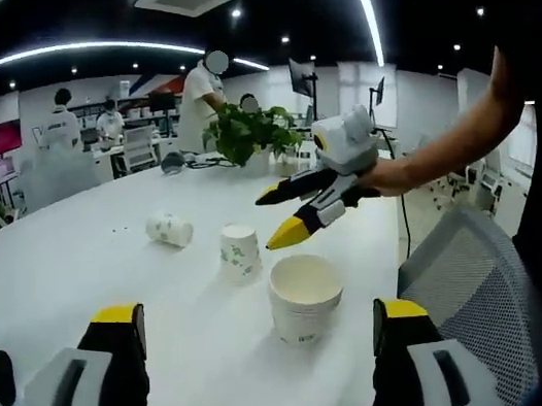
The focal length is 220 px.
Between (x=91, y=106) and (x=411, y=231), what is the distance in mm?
6311

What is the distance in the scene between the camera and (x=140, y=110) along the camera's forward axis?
183.81 inches

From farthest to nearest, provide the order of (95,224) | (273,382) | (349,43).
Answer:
(349,43), (95,224), (273,382)

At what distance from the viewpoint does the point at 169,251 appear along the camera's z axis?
399 mm

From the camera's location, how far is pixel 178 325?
0.242 metres

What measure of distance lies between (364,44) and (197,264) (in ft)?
18.577

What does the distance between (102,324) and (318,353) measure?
0.772 ft

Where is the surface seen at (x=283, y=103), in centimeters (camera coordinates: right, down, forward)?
(38.6, -274.3, 558.3)

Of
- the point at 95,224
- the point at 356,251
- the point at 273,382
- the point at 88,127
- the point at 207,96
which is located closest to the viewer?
the point at 273,382

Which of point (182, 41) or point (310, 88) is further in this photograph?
point (182, 41)

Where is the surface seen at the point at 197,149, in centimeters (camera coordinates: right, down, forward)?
(-57.1, -41.6, 159.7)

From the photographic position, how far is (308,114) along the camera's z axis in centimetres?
222.0

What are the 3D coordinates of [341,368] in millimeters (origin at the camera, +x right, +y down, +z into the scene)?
(85, 189, 187)

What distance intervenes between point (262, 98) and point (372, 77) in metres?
3.197

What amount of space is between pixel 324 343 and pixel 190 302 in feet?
0.649

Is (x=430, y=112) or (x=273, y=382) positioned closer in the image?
(x=273, y=382)

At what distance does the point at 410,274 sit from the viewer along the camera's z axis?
319mm

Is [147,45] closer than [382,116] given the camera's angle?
Yes

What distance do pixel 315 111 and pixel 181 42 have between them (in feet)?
11.824

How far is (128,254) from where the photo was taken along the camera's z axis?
379mm

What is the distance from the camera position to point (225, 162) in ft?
3.797

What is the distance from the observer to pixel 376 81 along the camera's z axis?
4.552 m

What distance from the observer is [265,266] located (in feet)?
1.216
